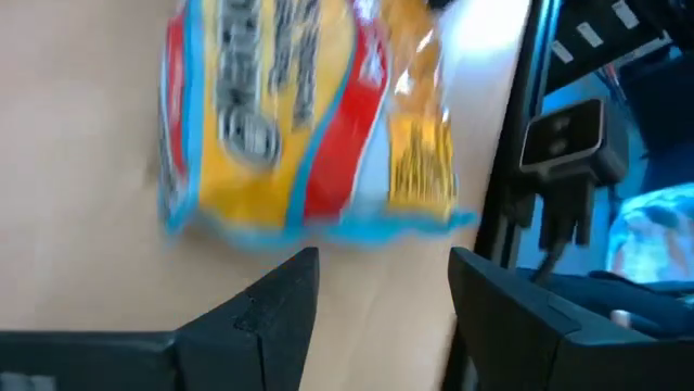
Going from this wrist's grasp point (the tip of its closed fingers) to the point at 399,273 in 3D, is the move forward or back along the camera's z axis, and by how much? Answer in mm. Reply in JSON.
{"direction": "forward", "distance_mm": 53}

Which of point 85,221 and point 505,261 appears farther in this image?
point 505,261

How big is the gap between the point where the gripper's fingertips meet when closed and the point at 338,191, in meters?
0.027

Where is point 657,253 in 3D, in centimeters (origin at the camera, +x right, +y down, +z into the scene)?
(153.4, 27.0, 173.1)

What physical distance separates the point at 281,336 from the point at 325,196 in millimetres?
54

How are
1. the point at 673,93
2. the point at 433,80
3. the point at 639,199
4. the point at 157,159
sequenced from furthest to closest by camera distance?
the point at 673,93 > the point at 639,199 > the point at 433,80 > the point at 157,159

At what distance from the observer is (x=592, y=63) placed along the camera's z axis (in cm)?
54.7

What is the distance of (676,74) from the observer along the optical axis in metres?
2.242

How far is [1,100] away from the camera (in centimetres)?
10.4

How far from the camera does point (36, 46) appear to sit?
0.112m

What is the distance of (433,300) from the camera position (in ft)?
0.553

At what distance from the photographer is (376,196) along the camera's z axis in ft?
0.404

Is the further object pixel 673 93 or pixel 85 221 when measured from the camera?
pixel 673 93

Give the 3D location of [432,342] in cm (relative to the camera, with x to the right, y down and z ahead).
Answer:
(3.8, 6.6, 16.2)

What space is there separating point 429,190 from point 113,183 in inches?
4.38

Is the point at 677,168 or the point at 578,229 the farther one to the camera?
the point at 677,168

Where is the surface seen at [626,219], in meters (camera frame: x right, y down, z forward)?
(1.517, 0.113, 1.907)

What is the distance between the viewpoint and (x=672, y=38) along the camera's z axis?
0.491m

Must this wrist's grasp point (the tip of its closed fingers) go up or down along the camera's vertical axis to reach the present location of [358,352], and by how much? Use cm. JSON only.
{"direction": "down", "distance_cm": 4.3}

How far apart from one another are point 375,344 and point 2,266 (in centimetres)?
12.5

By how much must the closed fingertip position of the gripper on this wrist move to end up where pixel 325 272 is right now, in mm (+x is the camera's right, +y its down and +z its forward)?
(-20, 11, 34)

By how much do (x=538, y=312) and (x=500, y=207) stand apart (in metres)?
0.149

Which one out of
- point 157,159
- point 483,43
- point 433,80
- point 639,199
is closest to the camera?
point 157,159

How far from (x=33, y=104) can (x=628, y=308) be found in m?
0.915

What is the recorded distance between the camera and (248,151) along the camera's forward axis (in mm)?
105

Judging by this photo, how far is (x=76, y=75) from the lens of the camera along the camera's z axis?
0.379ft
